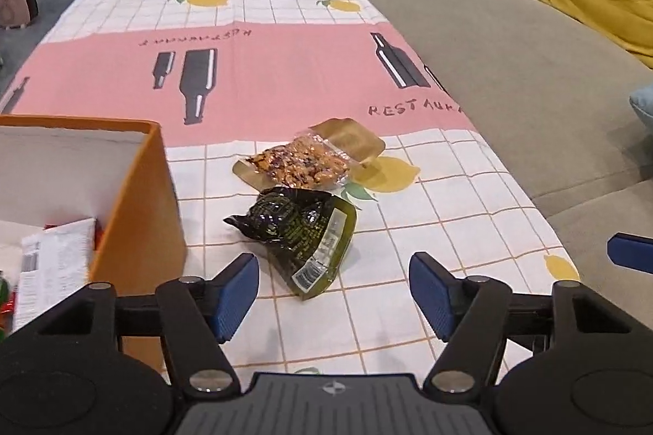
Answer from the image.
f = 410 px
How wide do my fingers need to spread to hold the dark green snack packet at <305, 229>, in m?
About 0.081 m.

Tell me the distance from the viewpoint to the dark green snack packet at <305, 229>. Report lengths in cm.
Roughly 29.9 cm from the viewpoint.

